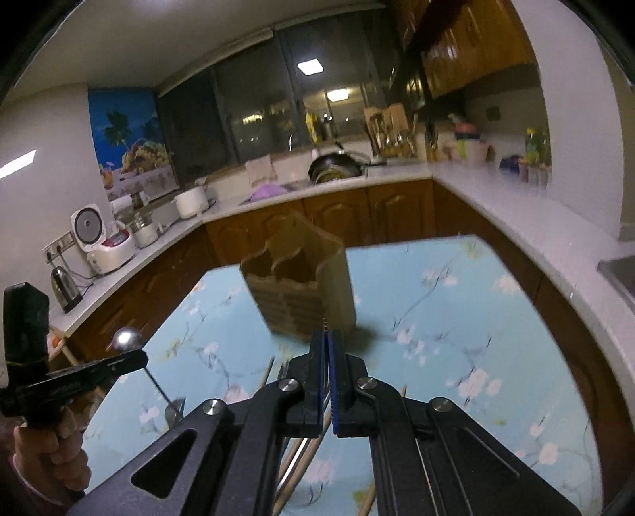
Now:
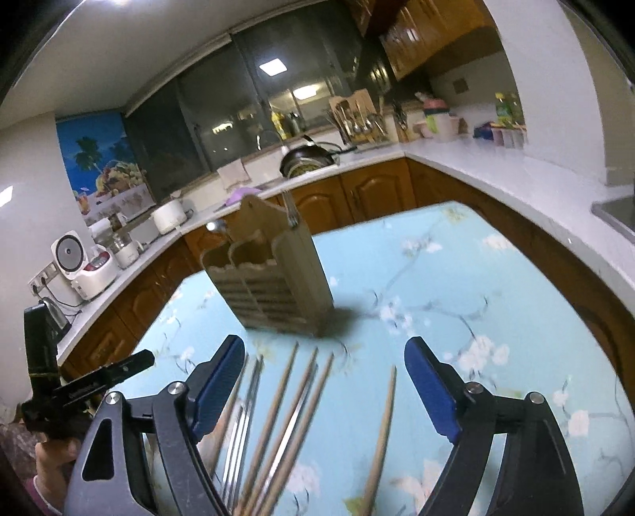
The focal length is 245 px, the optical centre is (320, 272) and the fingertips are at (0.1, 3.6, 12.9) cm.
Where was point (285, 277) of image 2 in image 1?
[322, 298]
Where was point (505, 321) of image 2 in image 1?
[502, 358]
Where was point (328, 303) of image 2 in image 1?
[352, 321]
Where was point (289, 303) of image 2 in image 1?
[320, 320]
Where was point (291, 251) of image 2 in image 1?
[331, 275]
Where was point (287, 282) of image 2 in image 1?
[323, 302]
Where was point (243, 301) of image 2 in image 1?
[276, 310]
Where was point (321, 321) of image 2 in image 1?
[345, 338]
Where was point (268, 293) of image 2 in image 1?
[303, 308]
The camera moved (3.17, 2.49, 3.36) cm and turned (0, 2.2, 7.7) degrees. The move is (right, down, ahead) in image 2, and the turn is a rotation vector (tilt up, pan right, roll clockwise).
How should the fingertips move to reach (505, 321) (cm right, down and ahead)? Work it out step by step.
In image 1: (502, 358)
Lens distortion: too large to triangulate
Depth by eye ≈ 19.5 cm
Right of the camera ≈ 19.1 cm
Down from the camera ≈ 5.1 cm
From the fingertips = (right, down, depth) - fingertips = (19.1, 5.1, 19.5) - (0.1, 3.6, 12.9) = (19.0, 1.5, 6.6) cm
Between the fingers? no
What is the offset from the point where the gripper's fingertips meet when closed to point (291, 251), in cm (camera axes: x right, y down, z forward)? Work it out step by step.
In image 1: (331, 275)
Lens distortion: small
Corrected for the turn = (331, 275) rotated by (0, -2.2, -7.7) degrees = (322, 274)
Parallax in x = 322 - 291 = 31 px
Pixels from centre = 322 - 320 = 2 px
Depth = (focal length * move right - pixels from centre * move ahead) / parallax = (245 * 3.17 - 2 * 3.36) / 31 = (776.65 - 6.72) / 31 = 769.93 / 31 = 24.8 cm
Right of the camera = (x - centre x) * depth / focal length = (291 - 320) * 24.8 / 245 = -2.9 cm
Down from the camera = (y - centre y) * depth / focal length = (251 - 272) * 24.8 / 245 = -2.1 cm
From the fingertips = (right, down, depth) - fingertips = (-2.9, -2.1, 24.8) - (0.1, 3.6, 12.9) = (-3.0, -5.7, 11.9) cm
Between the fingers? no
